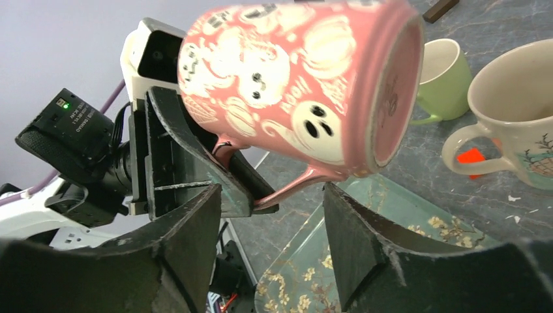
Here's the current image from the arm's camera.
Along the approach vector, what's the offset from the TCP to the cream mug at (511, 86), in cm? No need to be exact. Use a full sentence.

The remaining forward travel before the fingers are even with the cream mug at (511, 86) is 15 centimetres.

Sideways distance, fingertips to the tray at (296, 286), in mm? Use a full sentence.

To line the gripper up with the tray at (296, 286), it needs to move 36 millimetres right.

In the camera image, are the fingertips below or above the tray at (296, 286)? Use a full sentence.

In the camera image, the fingertips are above the tray at (296, 286).

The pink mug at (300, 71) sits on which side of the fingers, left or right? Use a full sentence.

Compared with the jaws, the pink mug at (300, 71) is off to the right.

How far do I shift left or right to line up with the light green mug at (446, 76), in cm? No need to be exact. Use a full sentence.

The arm's lateral step to align the jaws with the light green mug at (446, 76) is 22 centimetres right.

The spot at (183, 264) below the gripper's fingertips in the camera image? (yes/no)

Yes.

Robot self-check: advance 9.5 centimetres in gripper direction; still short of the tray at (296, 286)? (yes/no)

No

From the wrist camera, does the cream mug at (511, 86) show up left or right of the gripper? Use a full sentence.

Measured against the claw, the cream mug at (511, 86) lies right.

